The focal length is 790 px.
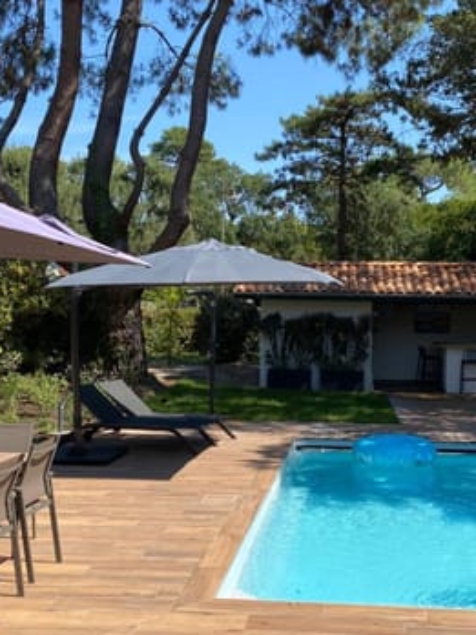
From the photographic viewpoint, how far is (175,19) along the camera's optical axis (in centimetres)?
1909

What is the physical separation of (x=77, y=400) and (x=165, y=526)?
11.0 ft

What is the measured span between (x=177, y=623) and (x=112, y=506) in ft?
9.52

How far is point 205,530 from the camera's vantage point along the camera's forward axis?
6526mm

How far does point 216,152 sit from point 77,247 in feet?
147

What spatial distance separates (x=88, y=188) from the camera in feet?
56.1

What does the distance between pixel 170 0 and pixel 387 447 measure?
13208 mm

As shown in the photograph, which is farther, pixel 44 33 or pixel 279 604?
pixel 44 33

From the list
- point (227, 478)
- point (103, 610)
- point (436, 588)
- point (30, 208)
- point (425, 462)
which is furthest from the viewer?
point (30, 208)

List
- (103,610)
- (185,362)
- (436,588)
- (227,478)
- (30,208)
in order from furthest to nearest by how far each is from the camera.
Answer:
1. (185,362)
2. (30,208)
3. (227,478)
4. (436,588)
5. (103,610)

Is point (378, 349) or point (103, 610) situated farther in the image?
point (378, 349)

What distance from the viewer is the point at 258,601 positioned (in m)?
4.95

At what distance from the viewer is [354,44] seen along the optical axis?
18648 mm

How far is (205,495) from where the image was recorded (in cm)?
778

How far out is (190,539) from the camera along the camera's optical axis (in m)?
6.28

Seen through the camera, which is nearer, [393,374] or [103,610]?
[103,610]

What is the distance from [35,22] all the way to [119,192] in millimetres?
23657

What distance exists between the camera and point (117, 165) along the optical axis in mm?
43226

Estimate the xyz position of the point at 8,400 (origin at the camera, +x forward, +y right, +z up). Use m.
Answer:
(12.83, -3.62, -1.32)

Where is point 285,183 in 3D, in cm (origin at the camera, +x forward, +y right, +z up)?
(2932, 178, 498)

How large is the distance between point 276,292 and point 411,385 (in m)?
4.23

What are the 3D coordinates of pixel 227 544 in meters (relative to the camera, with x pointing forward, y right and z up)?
(6.09, -0.08, -1.75)

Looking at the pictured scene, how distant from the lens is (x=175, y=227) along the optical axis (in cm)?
1689
